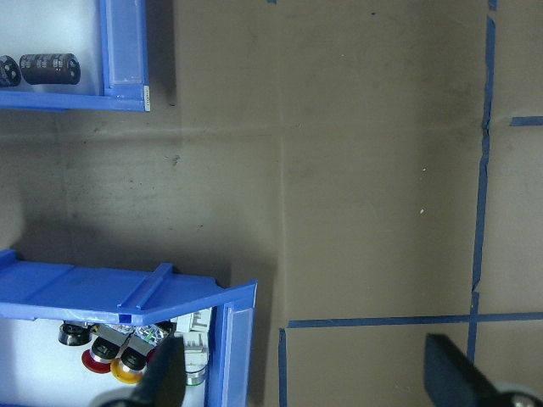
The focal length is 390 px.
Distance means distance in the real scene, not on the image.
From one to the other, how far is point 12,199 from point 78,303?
0.610ft

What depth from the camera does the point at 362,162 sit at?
44.8 cm

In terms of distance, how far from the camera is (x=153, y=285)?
404 mm

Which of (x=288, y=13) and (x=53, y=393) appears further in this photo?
(x=53, y=393)

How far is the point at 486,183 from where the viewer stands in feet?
1.484

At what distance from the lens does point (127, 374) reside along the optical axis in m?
0.434

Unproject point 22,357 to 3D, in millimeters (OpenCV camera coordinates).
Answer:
(-316, 194, 488)

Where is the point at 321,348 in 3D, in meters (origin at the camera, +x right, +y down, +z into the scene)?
(0.058, 0.182, 0.492)

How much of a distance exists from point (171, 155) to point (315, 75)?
18.3 centimetres

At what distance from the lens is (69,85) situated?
413 millimetres

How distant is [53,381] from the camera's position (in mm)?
495

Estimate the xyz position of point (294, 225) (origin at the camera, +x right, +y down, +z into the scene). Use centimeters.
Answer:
(2.3, 2.6, 46.2)

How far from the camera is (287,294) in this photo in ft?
1.569

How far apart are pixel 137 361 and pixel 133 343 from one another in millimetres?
20

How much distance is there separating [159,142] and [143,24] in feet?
0.404

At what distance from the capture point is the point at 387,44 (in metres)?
0.424

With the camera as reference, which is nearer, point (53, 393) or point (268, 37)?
point (268, 37)

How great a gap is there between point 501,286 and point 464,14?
317 millimetres

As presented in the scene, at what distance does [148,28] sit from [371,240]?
344 millimetres

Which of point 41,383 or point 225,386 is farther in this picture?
point 41,383

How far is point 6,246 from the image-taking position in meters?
0.467
